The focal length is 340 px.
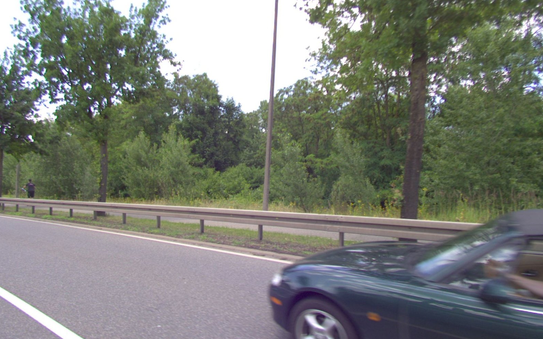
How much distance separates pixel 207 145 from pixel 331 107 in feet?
42.6

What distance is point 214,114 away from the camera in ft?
102

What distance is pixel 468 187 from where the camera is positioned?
1298cm

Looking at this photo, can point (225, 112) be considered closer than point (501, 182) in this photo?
No

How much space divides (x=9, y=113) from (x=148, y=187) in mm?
9388

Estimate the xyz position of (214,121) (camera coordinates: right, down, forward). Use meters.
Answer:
(-5.79, -4.66, 34.09)

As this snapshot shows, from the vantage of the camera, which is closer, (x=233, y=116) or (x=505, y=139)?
(x=505, y=139)

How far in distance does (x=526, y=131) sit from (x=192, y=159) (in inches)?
774

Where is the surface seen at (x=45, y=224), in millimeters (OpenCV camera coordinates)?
(-8352, 1975, 12120)

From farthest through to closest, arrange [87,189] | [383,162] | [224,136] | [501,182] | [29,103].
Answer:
1. [224,136]
2. [87,189]
3. [29,103]
4. [383,162]
5. [501,182]

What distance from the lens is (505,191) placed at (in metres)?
13.3

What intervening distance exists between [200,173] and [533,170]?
1885 centimetres

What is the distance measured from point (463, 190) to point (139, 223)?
1192 cm

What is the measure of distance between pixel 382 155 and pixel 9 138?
24181 millimetres

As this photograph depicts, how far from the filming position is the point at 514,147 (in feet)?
40.6

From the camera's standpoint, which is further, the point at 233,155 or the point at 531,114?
the point at 233,155

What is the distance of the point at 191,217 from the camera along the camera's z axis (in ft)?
28.5

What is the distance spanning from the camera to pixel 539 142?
12752mm

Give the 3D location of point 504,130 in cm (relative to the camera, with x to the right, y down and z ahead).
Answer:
(863, -140, 1331)

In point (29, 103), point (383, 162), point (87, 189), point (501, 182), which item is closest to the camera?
point (501, 182)

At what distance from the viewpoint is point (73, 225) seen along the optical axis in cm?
1149

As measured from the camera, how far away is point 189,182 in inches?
866

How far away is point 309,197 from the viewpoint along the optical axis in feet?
53.7
